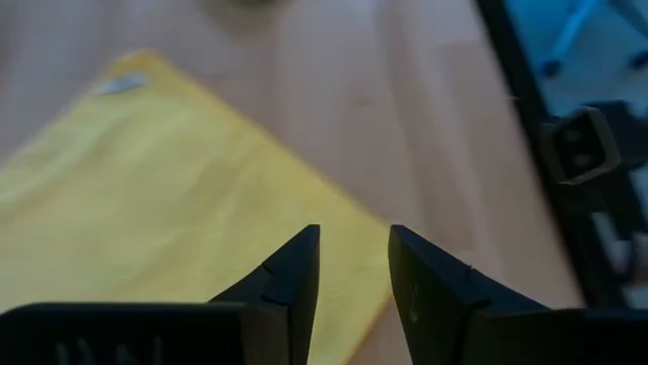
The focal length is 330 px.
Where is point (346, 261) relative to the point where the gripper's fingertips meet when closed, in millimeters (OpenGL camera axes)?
(4, -33, -118)

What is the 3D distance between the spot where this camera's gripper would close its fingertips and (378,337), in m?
0.13

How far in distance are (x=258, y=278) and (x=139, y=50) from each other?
1.019 feet

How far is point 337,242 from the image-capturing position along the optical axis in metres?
0.23

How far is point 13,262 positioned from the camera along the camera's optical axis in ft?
0.76

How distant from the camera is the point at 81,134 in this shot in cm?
26.6

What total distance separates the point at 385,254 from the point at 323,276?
4.5 centimetres

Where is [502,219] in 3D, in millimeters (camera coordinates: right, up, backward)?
(128, -24, -237)

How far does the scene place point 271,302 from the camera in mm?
59

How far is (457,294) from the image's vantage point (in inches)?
2.53

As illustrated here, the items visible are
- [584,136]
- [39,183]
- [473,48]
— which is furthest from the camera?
[473,48]

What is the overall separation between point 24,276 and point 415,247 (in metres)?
0.28

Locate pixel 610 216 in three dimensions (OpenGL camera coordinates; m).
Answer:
(0.183, -0.020, -0.210)

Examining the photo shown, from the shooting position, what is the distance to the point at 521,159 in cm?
25.3

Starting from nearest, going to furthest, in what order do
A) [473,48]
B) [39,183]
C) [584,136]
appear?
[584,136], [39,183], [473,48]

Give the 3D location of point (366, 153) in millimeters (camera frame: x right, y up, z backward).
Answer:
(30, 25, -256)

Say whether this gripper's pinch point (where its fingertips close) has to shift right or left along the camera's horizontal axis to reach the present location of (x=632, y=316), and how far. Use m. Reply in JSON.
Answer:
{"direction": "right", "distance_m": 0.023}

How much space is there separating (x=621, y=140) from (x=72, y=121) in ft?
1.31

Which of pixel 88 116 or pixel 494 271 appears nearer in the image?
pixel 494 271

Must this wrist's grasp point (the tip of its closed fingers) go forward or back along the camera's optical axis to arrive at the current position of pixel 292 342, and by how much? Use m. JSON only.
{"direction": "back", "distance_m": 0.047}

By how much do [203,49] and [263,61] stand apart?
0.191ft

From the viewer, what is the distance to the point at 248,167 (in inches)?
9.96

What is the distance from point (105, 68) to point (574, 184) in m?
0.39

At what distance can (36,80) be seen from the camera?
0.28m

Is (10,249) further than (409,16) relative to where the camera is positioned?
No

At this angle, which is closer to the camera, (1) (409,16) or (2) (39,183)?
(2) (39,183)

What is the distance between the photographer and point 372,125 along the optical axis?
26.5 centimetres
